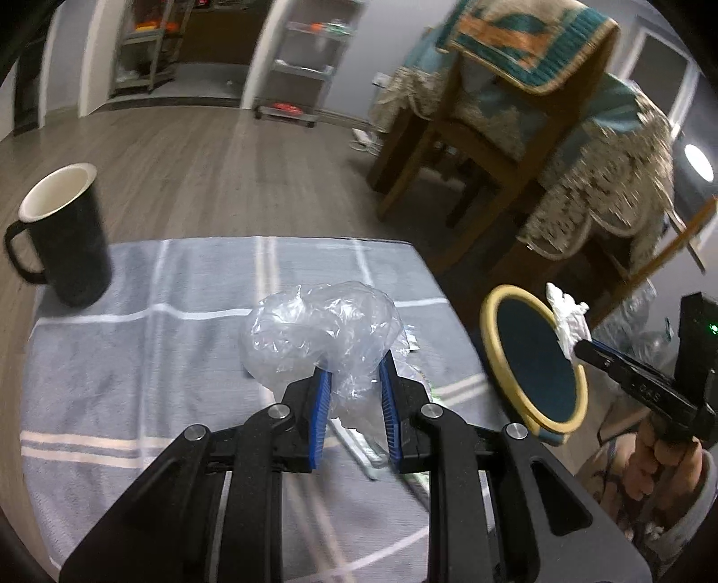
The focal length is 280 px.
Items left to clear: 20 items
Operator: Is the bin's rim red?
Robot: No, it's yellow.
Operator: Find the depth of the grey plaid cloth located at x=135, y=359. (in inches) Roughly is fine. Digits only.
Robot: 7
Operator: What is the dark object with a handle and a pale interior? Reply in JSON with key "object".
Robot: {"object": "mug"}
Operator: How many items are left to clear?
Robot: 20 items
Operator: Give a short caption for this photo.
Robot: Gripper at work over a covered table
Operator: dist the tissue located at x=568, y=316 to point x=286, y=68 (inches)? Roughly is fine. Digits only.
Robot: 60
